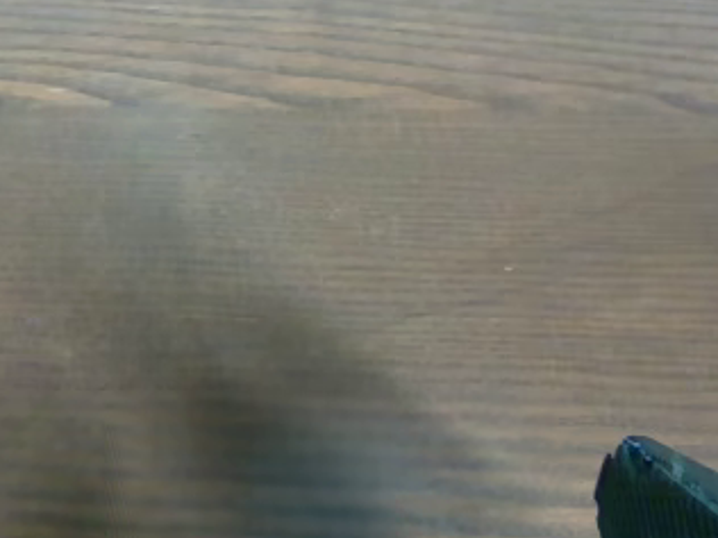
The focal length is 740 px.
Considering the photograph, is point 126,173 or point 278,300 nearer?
point 278,300

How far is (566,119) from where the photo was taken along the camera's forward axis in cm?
32.6

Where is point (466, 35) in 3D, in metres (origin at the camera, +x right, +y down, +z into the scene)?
(0.050, -0.111, 0.352)

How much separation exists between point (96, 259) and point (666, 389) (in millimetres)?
193

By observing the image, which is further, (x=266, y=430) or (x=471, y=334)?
(x=471, y=334)

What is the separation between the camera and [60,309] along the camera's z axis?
9.20 inches

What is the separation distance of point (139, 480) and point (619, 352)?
16.0cm

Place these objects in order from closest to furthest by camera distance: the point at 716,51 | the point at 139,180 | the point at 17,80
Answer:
the point at 139,180 < the point at 17,80 < the point at 716,51

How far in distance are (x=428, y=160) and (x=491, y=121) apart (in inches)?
1.51

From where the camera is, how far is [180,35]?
1.060ft

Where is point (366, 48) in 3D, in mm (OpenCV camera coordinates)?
(3, -101, 336)

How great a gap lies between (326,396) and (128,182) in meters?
0.110

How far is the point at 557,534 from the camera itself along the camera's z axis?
221 mm

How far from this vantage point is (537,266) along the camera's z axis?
276 mm

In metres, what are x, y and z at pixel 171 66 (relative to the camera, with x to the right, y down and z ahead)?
(-0.082, -0.088, 0.310)

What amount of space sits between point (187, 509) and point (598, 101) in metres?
0.245

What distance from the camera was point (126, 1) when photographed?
332 millimetres

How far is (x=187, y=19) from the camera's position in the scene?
33.0cm

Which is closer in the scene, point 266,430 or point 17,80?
point 266,430

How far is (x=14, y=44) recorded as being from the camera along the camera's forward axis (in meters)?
0.304

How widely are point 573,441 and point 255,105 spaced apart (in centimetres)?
17.4

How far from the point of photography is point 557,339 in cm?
25.9

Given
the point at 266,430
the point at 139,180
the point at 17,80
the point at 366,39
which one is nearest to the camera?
the point at 266,430
